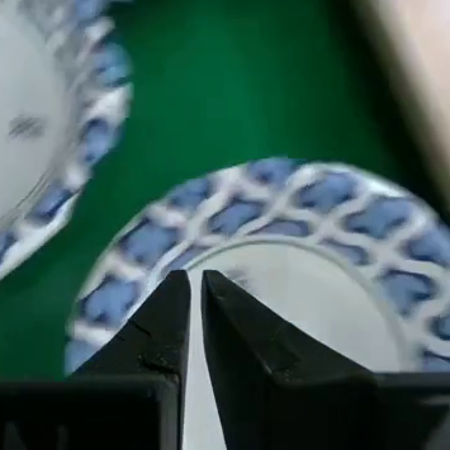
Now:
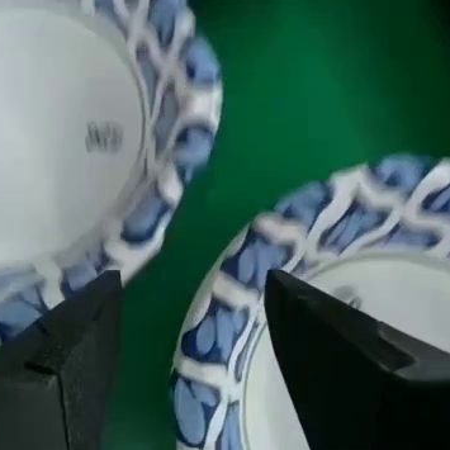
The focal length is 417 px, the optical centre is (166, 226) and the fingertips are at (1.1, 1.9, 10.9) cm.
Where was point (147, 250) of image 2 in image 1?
[50, 228]
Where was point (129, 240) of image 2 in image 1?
[35, 219]
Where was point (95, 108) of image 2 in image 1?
[17, 100]
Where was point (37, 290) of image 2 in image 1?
out of view
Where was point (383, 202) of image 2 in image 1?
[260, 195]
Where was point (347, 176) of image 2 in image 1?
[228, 172]
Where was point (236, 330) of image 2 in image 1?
[125, 300]
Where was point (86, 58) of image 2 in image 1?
[11, 54]
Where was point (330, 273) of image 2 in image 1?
[221, 255]
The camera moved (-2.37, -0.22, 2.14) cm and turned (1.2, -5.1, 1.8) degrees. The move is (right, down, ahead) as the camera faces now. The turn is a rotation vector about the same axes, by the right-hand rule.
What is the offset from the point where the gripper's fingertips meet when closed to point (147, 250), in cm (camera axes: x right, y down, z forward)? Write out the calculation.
In image 1: (50, 228)
Lens distortion: small
Corrected for the turn = (50, 228) rotated by (-1.2, 5.1, -1.8) degrees = (89, 240)
Parallax in x = 89 - 147 = -58 px
Pixels from centre = 89 - 166 = -77 px
Depth = (focal length * move right - pixels from centre * move ahead) / parallax = (417 * (-2.37) - (-77) * 2.14) / (-58) = (-988.29 - (-164.78)) / (-58) = -823.51 / (-58) = 14.2 cm
Right of the camera = (x - centre x) * depth / focal length = (147 - 166) * 14.2 / 417 = -0.6 cm
Down from the camera = (y - centre y) * depth / focal length = (250 - 226) * 14.2 / 417 = 0.8 cm
Offset = (right, down, depth) - fingertips = (-0.6, 0.8, 14.2) - (1.1, 1.9, 10.9) = (-1.7, -1.1, 3.3) cm
Between the fingers? no
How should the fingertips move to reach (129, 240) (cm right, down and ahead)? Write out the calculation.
In image 1: (35, 219)
Lens distortion: small
Corrected for the turn = (35, 219) rotated by (-1.2, 5.1, -1.8) degrees = (75, 231)
Parallax in x = 75 - 129 = -54 px
Pixels from centre = 75 - 166 = -91 px
Depth = (focal length * move right - pixels from centre * move ahead) / parallax = (417 * (-2.37) - (-91) * 2.14) / (-54) = (-988.29 - (-194.74)) / (-54) = -793.55 / (-54) = 14.7 cm
Right of the camera = (x - centre x) * depth / focal length = (129 - 166) * 14.7 / 417 = -1.3 cm
Down from the camera = (y - centre y) * depth / focal length = (240 - 226) * 14.7 / 417 = 0.5 cm
Offset = (right, down, depth) - fingertips = (-1.3, 0.5, 14.7) - (1.1, 1.9, 10.9) = (-2.4, -1.4, 3.8) cm
Between the fingers? no
